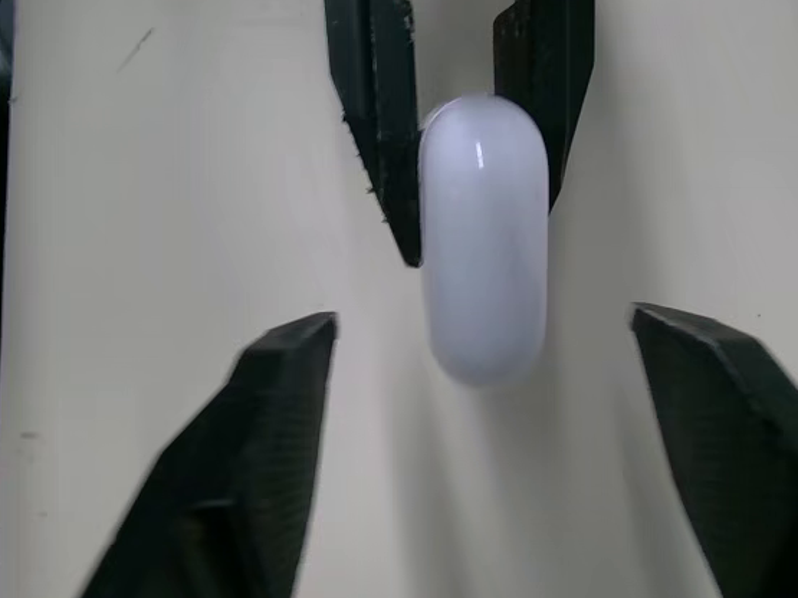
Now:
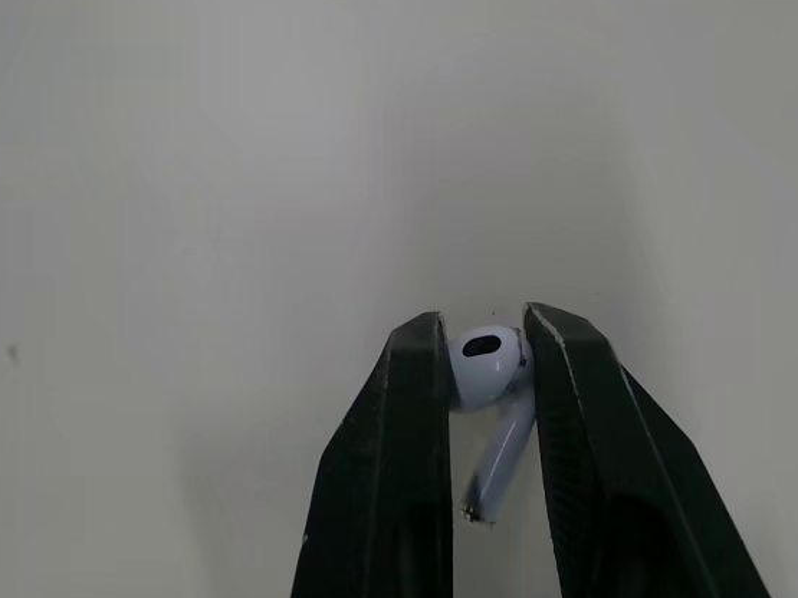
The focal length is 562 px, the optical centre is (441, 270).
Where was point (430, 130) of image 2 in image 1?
[446, 584]
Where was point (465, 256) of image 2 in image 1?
out of view
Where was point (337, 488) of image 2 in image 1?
on the gripper
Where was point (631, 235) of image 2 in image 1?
out of view
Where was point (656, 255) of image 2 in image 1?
out of view
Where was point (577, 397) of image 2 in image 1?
on the gripper
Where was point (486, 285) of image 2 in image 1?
out of view
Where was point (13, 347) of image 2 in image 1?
out of view
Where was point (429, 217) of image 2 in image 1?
out of view
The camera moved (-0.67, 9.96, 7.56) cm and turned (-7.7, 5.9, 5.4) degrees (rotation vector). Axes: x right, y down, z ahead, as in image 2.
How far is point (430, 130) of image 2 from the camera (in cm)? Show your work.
Same point in image 1: (446, 584)
Lens distortion: small
Corrected for the turn = (446, 584) rotated by (7.7, -5.9, -5.4) degrees = (414, 493)
Parallax in y = 493 - 130 = 363 px
Pixels from centre = 493 - 270 = 223 px
Depth = (focal length × move down - pixels from centre × move ahead) / parallax = (562 × 9.96 - 223 × 7.56) / 363 = (5597.52 - 1685.88) / 363 = 3911.64 / 363 = 10.8 cm
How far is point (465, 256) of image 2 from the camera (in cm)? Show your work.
Same point in image 1: out of view, so can't triangulate
Estimated depth ≈ 10.6 cm
